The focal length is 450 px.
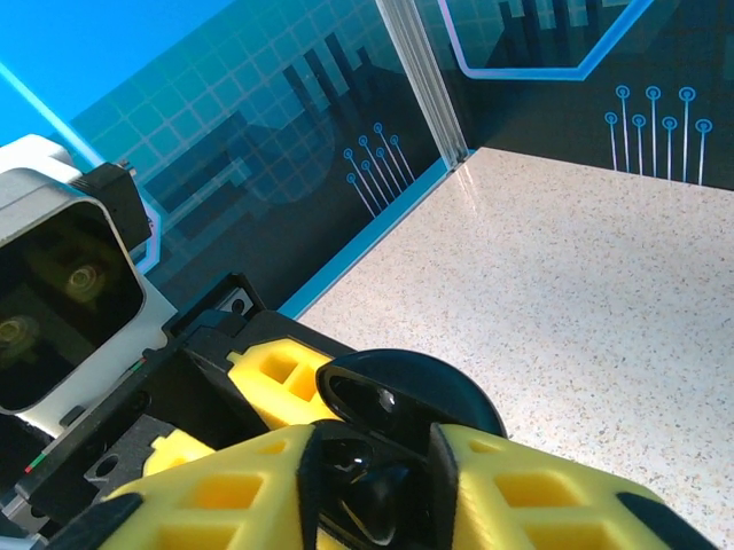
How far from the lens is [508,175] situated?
75.1cm

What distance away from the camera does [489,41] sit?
66.3 centimetres

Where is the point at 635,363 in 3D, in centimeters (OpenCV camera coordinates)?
(27.4, 8.6, 45.6)

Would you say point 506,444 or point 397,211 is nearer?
point 506,444

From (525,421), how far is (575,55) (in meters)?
0.46

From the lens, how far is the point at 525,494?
70 mm

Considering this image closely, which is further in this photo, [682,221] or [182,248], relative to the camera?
[182,248]

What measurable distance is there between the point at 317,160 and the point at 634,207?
0.48 m

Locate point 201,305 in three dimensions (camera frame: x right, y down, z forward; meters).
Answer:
(-0.061, 0.009, 0.162)

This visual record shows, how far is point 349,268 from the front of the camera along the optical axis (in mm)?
784

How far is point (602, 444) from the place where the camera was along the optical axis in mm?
420

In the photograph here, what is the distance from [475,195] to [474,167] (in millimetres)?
83

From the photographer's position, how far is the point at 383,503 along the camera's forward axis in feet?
0.29

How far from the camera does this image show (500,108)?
2.435 feet

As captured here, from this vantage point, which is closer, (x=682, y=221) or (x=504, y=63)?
(x=682, y=221)

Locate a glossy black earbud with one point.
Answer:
[361,458]

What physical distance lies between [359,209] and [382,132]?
14.4 centimetres

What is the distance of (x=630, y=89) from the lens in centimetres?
55.2
